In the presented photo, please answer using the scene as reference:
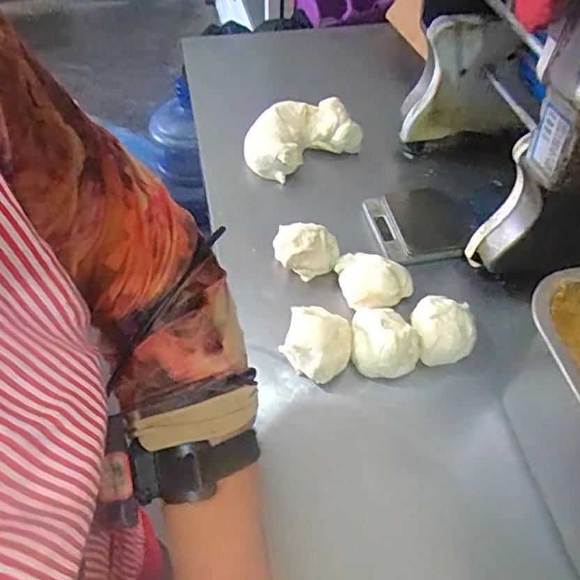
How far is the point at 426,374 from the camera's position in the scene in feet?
1.767

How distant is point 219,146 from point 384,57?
0.307m

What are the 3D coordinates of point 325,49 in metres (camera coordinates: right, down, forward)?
(0.059, -0.402, 0.890)

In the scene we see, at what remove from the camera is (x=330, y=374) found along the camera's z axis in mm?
502

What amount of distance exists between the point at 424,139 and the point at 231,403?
1.744ft

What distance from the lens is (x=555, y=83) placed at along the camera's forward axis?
0.411 meters

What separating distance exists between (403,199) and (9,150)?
0.627 metres

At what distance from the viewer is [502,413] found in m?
0.506

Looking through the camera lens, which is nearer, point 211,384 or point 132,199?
point 132,199

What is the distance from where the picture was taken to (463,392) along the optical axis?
1.721 feet

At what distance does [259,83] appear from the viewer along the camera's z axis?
2.804ft

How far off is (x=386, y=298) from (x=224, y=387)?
0.277 m

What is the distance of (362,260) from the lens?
578 millimetres

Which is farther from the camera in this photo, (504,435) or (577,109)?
(504,435)

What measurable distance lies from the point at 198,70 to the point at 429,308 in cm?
62.0

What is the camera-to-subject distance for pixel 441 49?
595 millimetres

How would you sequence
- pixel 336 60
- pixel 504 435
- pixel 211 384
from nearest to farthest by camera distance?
pixel 211 384 < pixel 504 435 < pixel 336 60

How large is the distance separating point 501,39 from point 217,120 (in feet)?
1.526

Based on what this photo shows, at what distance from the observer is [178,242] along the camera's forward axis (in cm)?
33.5

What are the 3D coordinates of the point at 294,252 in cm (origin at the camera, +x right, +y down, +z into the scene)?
(0.5, -4.0, 57.5)

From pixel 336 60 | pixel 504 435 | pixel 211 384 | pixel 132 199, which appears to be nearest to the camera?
pixel 132 199

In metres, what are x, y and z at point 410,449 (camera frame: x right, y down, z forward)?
(0.114, 0.150, 0.502)

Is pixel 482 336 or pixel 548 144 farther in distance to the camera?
pixel 482 336
